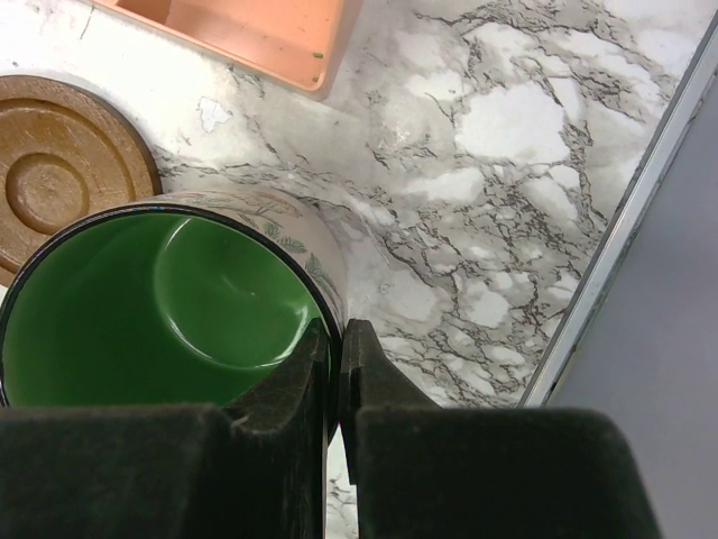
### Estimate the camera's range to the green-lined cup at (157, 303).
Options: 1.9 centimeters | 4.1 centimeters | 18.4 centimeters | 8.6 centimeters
18.4 centimeters

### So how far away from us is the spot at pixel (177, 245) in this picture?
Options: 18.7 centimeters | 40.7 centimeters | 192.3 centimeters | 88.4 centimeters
18.7 centimeters

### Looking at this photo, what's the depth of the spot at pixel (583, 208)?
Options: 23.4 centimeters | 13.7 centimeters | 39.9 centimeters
23.4 centimeters

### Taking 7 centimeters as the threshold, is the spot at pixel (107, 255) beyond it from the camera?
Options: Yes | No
Yes

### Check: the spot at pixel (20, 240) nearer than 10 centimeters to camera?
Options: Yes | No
No

